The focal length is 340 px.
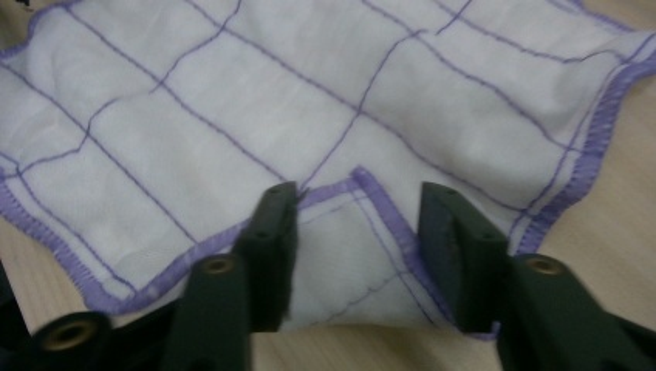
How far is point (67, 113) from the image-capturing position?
15.3 cm

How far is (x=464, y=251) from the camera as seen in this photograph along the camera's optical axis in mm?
75

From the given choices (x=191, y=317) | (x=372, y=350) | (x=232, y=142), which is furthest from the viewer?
(x=232, y=142)

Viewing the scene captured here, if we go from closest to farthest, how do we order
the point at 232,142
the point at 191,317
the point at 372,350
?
the point at 191,317 → the point at 372,350 → the point at 232,142

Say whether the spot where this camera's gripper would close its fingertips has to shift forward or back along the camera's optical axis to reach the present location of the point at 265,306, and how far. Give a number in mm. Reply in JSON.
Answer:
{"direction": "back", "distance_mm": 38}

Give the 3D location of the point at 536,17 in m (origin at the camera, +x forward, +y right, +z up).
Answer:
(0.163, 0.103, 0.083)

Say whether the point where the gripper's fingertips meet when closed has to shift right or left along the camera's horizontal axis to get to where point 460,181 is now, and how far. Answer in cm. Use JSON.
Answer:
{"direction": "right", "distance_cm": 4.1}

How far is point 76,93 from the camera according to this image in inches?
6.19

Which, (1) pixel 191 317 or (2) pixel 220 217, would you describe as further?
(2) pixel 220 217

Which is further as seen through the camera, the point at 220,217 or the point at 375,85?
the point at 375,85

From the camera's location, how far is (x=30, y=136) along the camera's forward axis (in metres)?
0.146

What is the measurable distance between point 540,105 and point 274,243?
11.8cm

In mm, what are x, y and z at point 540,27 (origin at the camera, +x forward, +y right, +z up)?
(161, 104, 77)

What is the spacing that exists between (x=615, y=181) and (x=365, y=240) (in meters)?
0.110

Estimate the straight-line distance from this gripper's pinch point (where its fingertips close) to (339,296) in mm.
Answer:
30

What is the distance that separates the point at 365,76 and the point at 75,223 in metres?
0.132

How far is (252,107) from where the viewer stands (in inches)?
6.06

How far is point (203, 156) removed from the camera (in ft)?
0.465

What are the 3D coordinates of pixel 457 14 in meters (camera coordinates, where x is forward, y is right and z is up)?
(0.168, 0.066, 0.087)

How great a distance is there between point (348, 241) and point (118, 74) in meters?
0.142

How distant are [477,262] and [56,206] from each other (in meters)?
0.145

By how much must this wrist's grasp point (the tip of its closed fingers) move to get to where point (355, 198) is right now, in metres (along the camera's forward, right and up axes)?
(0.003, 0.001, 0.004)

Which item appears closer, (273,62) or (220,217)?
(220,217)

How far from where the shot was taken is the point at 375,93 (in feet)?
0.479

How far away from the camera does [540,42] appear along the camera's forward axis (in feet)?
0.518

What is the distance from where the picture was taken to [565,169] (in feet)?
0.385

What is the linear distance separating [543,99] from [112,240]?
17.3cm
